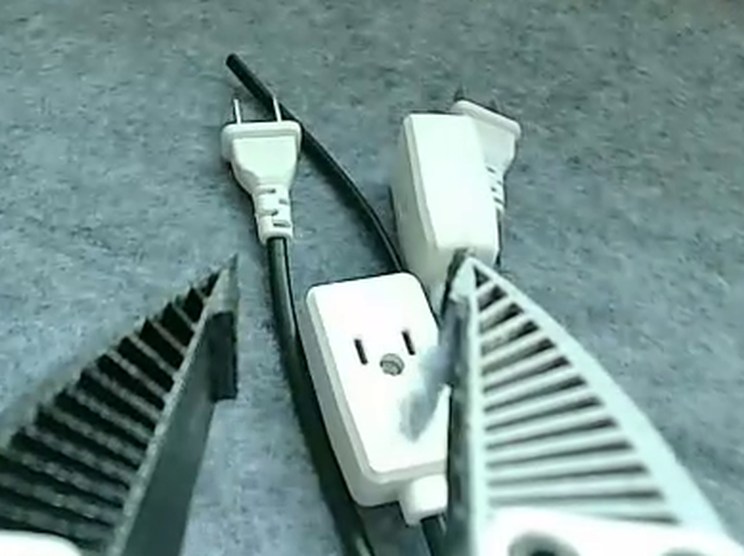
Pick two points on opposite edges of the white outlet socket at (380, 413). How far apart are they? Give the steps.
Actual size ≈ 4.9 cm
Endpoints: (358, 279), (395, 499)
Size in pixels = √((395 - 358)² + (499 - 279)²) = 223 px
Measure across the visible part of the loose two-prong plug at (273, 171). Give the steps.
Actual size ≈ 1.7 cm
Endpoints: (234, 171), (295, 171)
Size in pixels = 295 - 234 = 61 px
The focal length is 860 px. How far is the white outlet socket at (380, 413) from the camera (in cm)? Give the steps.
Depth = focal length · actual size / size in pixels = 860 · 4.9 / 223 = 18.9 cm
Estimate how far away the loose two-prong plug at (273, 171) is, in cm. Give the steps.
Depth = focal length · actual size / size in pixels = 860 · 1.7 / 61 = 24.0 cm
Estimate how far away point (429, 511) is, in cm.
17.0
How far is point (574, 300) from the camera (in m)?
0.23
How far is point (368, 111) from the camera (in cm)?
27.4
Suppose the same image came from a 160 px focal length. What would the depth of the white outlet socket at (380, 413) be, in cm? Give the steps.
Depth = focal length · actual size / size in pixels = 160 · 4.9 / 223 = 3.5 cm
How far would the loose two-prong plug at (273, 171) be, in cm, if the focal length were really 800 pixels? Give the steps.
Depth = focal length · actual size / size in pixels = 800 · 1.7 / 61 = 22.3 cm
